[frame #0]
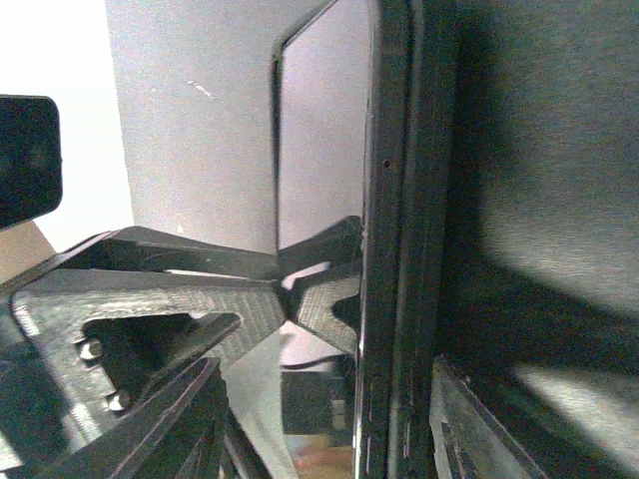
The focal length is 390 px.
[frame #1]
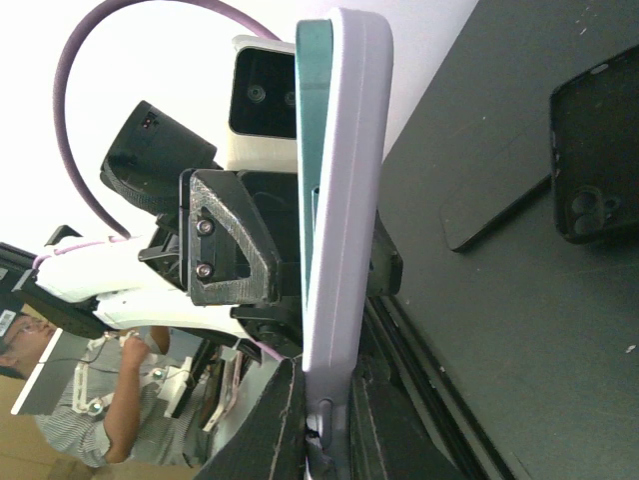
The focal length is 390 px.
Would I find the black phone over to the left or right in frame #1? right
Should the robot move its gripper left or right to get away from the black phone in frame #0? right
